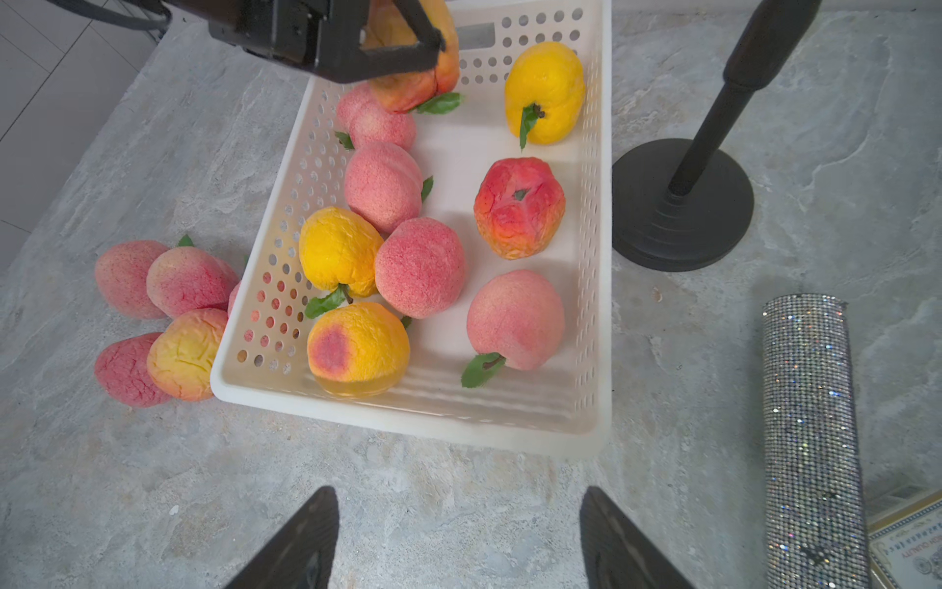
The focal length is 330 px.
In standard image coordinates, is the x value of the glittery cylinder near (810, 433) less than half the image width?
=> no
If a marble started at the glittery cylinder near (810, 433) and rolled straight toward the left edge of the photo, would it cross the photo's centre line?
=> yes
